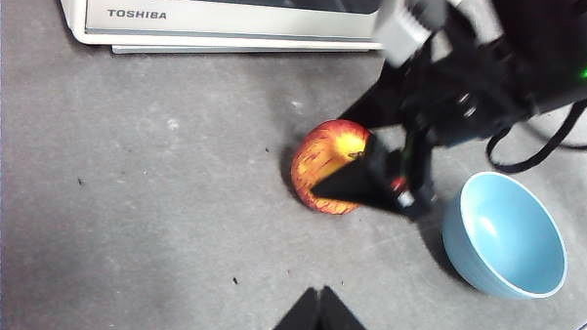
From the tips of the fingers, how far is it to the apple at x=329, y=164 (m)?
Around 0.221 m.
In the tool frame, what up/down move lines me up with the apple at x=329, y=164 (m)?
Down by 0.028 m.
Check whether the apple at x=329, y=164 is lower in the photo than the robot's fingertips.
No.
